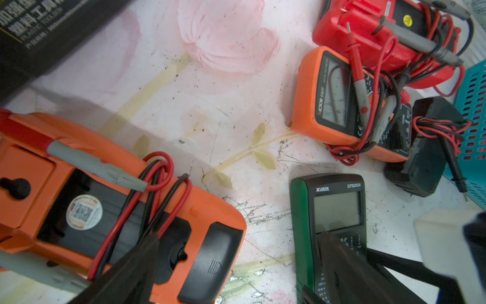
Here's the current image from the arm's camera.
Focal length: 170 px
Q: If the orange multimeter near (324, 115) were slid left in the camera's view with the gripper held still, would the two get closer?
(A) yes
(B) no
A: (A)
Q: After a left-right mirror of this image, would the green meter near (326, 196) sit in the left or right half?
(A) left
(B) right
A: (A)
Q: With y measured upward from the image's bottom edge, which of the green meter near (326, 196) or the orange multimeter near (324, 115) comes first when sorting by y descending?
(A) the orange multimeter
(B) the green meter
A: (A)
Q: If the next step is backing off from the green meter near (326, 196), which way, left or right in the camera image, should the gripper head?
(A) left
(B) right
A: (A)
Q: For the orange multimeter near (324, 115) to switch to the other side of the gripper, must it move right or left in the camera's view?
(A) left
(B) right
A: (A)
